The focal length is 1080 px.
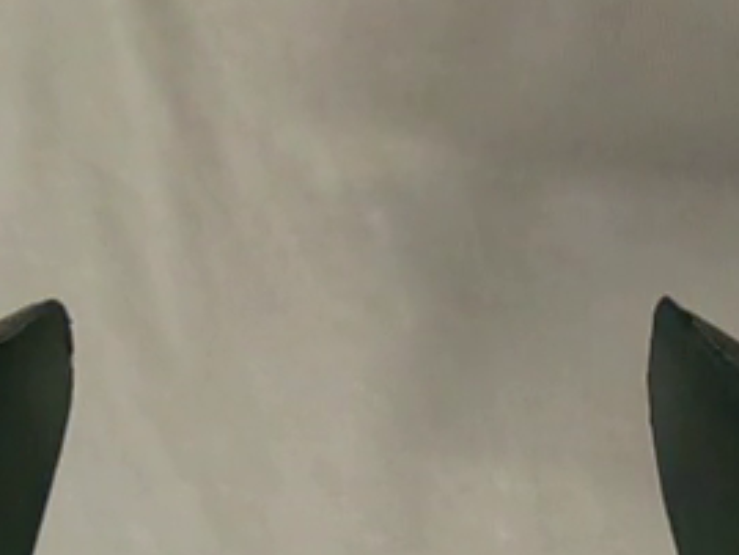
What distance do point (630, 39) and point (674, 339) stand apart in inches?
2.09

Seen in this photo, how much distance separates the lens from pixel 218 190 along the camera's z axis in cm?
20.4

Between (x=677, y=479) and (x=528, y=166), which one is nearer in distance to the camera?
(x=677, y=479)

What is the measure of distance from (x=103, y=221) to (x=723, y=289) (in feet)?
0.39

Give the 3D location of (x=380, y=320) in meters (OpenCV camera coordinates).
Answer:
(0.002, 0.008, 0.205)

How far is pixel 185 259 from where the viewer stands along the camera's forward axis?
0.21 m

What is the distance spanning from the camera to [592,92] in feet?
0.56

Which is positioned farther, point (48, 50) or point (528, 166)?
point (48, 50)

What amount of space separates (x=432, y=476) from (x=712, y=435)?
106 millimetres

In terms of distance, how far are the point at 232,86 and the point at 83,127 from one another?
0.115 feet

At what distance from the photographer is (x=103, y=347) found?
23.5 cm

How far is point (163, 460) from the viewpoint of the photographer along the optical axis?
244mm

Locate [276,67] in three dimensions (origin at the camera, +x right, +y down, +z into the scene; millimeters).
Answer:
(-16, -37, 188)

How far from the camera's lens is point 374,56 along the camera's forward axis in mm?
180

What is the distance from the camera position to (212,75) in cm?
19.3

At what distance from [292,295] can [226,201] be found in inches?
0.87

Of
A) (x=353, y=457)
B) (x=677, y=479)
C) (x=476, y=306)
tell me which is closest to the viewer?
(x=677, y=479)

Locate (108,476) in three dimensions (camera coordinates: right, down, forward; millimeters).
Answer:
(-60, 45, 253)

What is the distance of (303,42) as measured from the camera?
0.18m

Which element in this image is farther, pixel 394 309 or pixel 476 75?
pixel 394 309

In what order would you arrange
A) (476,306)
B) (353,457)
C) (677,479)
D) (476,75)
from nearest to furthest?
(677,479) < (476,75) < (476,306) < (353,457)

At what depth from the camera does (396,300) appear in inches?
7.93

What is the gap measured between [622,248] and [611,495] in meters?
0.05
